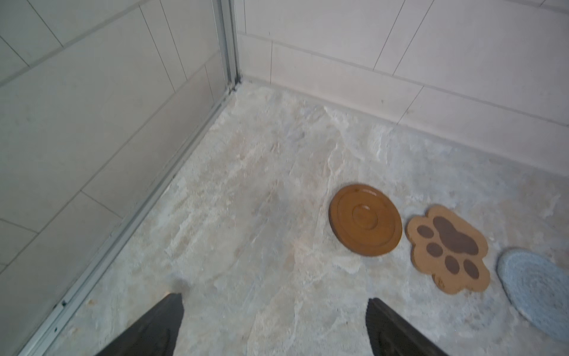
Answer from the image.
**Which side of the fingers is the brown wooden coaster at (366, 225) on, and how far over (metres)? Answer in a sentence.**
I'd say 0.137 meters right.

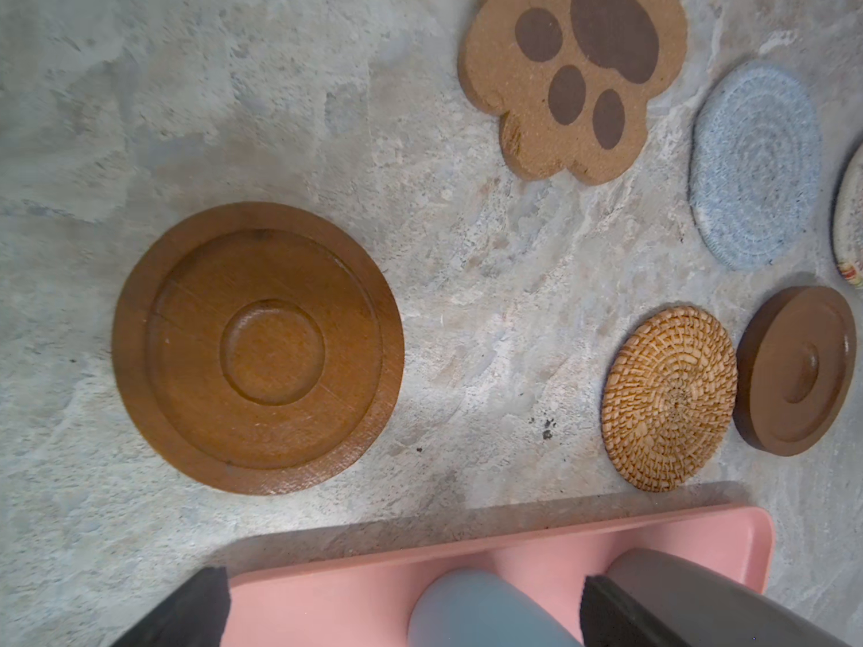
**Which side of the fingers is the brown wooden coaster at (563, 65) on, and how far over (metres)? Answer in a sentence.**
I'd say 0.072 meters right.

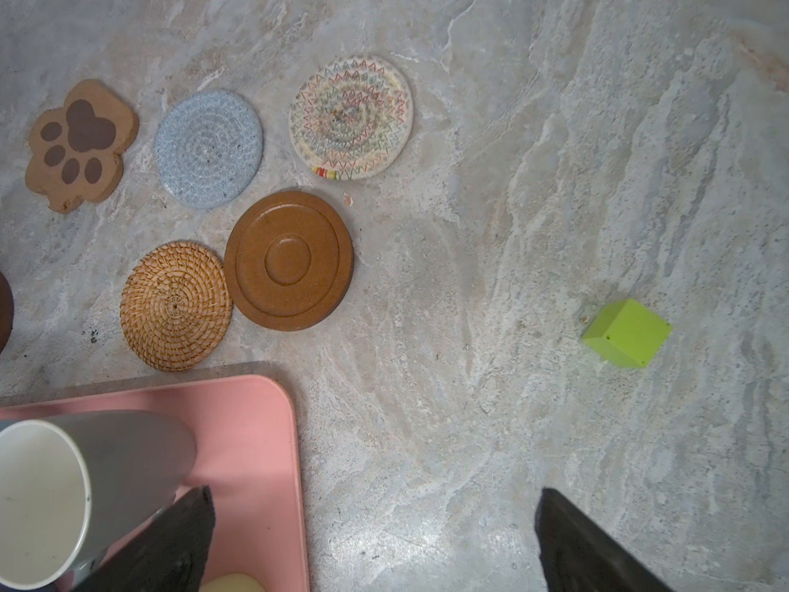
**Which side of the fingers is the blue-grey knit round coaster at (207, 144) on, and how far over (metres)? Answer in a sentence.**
I'd say 0.152 meters left.

